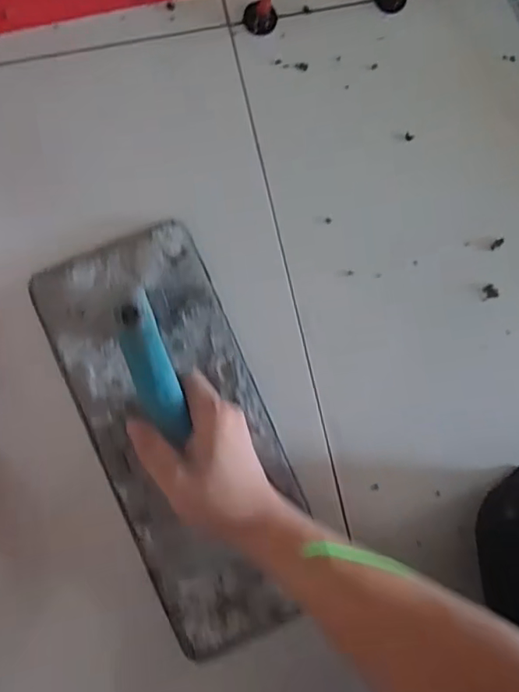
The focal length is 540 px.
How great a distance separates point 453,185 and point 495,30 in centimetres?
15.2

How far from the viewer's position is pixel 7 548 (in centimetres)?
44.7

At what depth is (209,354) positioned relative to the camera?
1.491 ft

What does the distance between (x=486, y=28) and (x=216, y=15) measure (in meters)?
0.254

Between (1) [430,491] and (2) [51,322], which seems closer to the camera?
(2) [51,322]

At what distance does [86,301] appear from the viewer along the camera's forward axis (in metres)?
0.439

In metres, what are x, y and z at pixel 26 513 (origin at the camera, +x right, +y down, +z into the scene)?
(-0.202, 0.144, 0.465)

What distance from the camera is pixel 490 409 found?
52.0 centimetres

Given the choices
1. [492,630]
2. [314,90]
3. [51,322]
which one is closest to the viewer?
[492,630]

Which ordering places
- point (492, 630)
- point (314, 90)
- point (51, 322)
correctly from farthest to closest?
point (314, 90)
point (51, 322)
point (492, 630)

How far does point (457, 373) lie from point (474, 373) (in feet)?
0.056

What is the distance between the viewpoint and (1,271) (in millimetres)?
476

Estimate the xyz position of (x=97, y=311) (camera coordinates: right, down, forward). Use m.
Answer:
(-0.136, -0.030, 0.440)

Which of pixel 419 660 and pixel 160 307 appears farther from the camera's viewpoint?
pixel 160 307

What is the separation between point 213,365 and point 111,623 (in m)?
0.247

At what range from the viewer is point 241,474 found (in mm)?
372

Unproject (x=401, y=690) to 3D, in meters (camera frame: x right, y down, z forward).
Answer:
(0.081, 0.198, 0.335)

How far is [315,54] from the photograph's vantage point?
474 mm

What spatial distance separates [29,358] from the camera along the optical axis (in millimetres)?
487

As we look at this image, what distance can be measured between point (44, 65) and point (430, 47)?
1.153ft

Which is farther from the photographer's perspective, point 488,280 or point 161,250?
point 488,280

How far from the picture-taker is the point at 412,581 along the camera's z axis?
358 millimetres

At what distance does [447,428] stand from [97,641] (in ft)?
1.184
